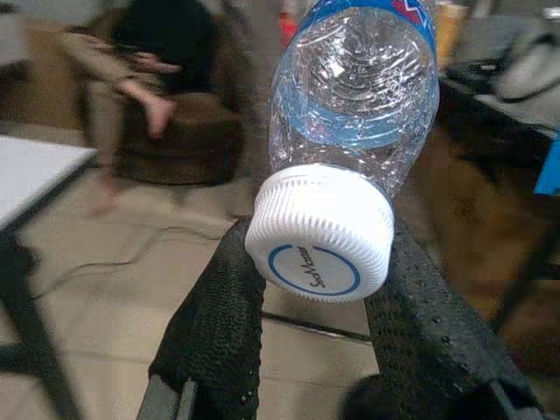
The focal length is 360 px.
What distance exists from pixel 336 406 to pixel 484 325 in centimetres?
92.6

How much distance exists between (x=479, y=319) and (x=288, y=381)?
0.93 m

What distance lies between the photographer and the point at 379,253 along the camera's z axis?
0.210ft

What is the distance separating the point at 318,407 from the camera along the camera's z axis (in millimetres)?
848

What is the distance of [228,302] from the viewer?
0.07 metres

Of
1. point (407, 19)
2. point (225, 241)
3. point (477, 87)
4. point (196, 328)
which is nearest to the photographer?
point (196, 328)

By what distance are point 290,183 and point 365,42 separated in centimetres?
5.7

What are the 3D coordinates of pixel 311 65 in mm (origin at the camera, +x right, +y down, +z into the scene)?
(7, -43, 102)

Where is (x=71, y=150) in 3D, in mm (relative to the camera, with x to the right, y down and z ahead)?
(-226, -64, 367)

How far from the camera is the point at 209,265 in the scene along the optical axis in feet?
0.25

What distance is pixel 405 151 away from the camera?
9.3 cm

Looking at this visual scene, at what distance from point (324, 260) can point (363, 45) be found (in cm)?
6.7

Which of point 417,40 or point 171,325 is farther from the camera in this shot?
point 417,40

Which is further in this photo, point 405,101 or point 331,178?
point 405,101

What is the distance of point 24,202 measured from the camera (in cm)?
28.4

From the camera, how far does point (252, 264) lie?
0.07 metres

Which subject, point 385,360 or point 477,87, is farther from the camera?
point 477,87

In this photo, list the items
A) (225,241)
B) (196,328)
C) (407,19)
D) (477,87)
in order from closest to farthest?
(196,328) < (225,241) < (407,19) < (477,87)

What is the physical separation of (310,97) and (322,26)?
25 millimetres

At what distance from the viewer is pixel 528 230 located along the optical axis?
78.7 cm

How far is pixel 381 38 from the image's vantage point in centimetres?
10.0

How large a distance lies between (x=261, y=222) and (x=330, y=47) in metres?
0.06

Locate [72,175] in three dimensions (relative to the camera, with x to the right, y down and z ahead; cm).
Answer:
(-20.3, -3.4, 33.2)
